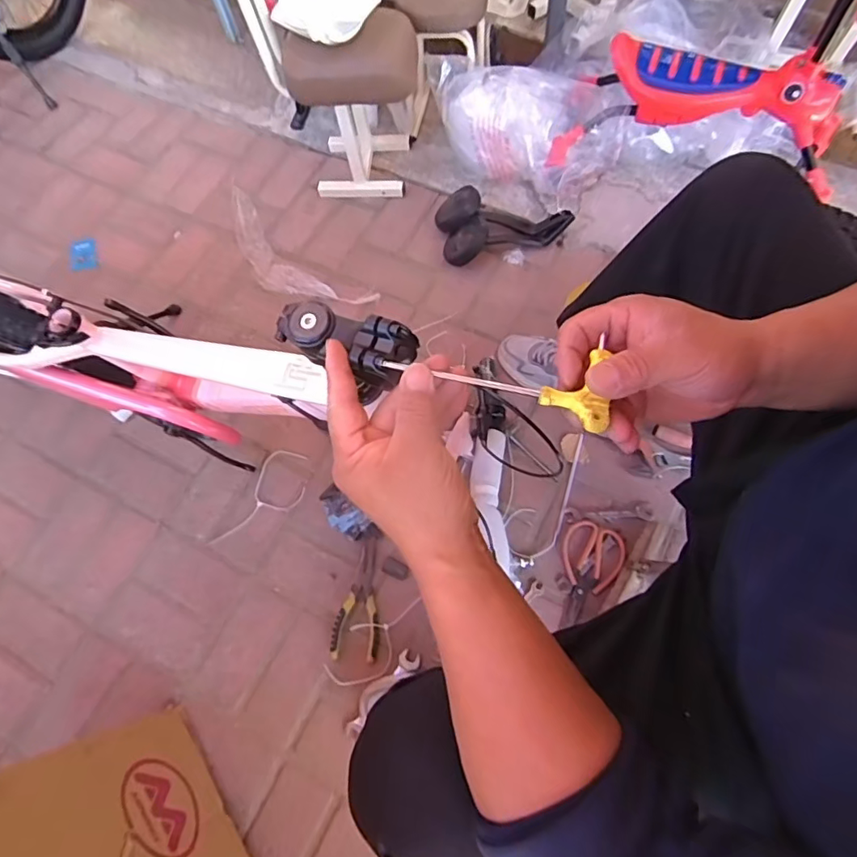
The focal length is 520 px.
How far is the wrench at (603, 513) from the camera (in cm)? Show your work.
Opposite edges: (564, 515), (651, 509)
True size parallel to the image plane ≈ 15.1 cm
Apparent size = √((651 − 564)² + (515 − 509)²) = 87 px
Distance from the camera = focal length × true size / apparent size = 520 × 15.1 / 87 = 90.3 cm
